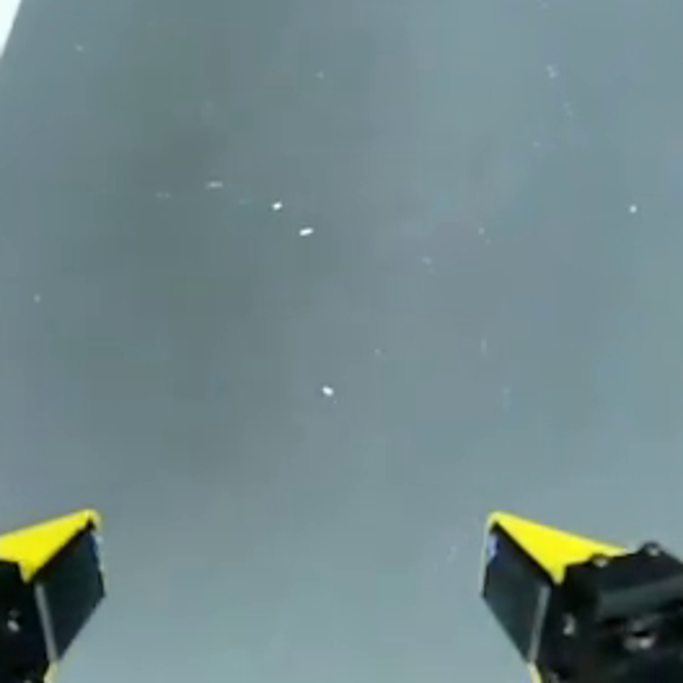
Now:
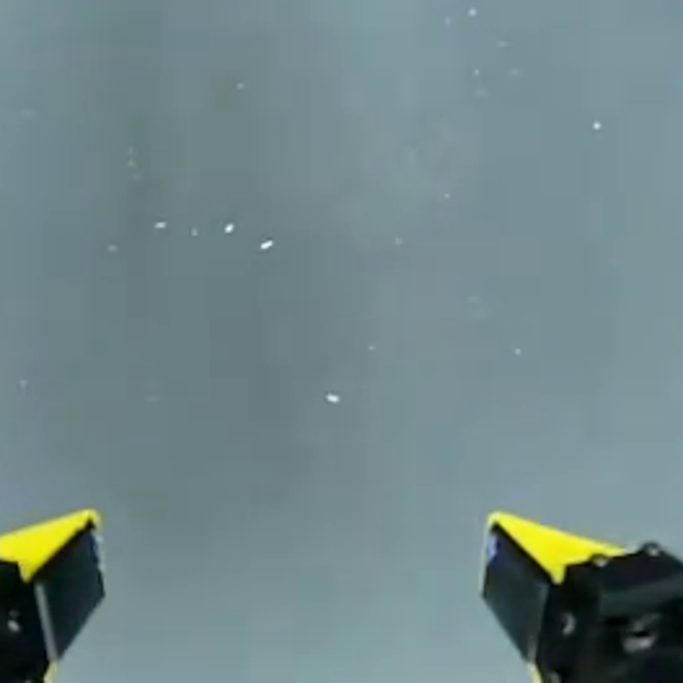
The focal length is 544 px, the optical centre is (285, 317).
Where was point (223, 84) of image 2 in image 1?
[305, 71]
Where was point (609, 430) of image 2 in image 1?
[564, 492]
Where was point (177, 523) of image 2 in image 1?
[145, 473]
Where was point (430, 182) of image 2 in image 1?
[469, 219]
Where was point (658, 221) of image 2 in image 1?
[662, 313]
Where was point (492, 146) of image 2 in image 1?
[534, 201]
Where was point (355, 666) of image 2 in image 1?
[273, 650]
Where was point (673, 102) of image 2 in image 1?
out of view
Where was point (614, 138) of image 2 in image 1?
[645, 226]
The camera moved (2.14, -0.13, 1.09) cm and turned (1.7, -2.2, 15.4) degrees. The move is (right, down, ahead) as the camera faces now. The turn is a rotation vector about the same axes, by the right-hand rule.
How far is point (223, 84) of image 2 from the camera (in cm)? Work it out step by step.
Same point in image 1: (305, 71)
Lens distortion: too large to triangulate
Estimated depth ≈ 29.5 cm
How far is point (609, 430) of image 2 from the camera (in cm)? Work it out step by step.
Same point in image 1: (564, 492)
Lens distortion: too large to triangulate
Estimated depth ≈ 34.1 cm
